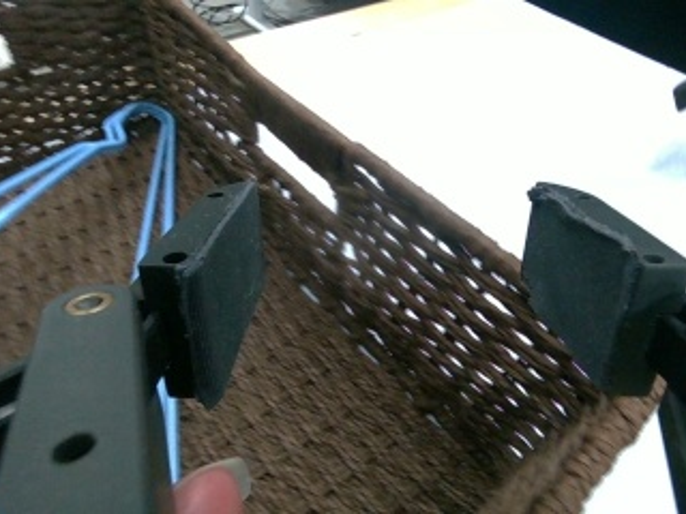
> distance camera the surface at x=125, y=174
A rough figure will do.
14 inches
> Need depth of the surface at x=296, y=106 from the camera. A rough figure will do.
9 inches
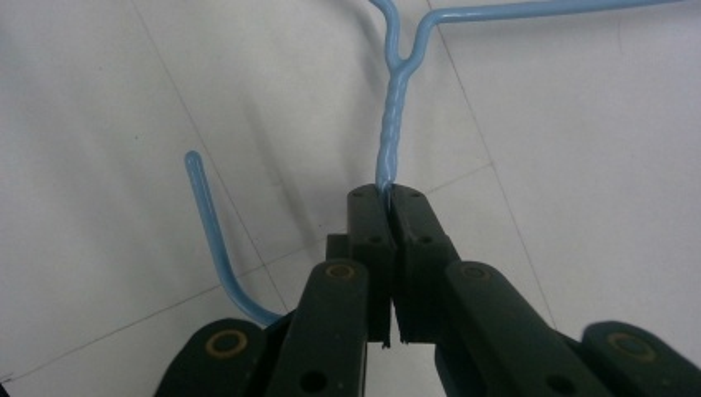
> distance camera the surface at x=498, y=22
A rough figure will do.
5 inches
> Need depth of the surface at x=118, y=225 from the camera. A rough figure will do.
5 inches
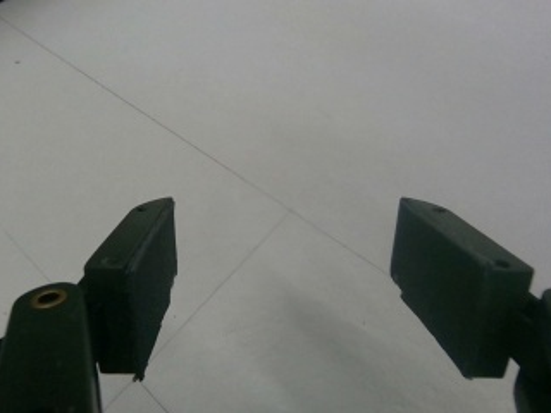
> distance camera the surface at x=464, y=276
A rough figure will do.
3 inches
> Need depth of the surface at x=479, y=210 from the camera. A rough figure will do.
7 inches
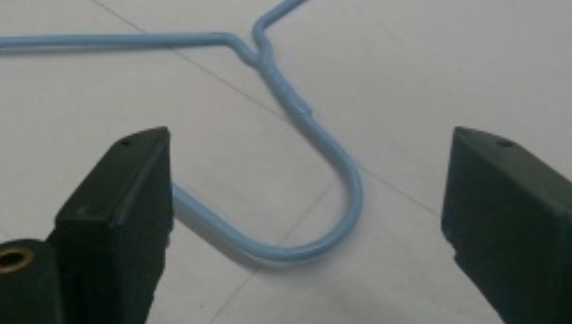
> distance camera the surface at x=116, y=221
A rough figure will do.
3 inches
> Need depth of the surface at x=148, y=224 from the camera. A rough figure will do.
3 inches
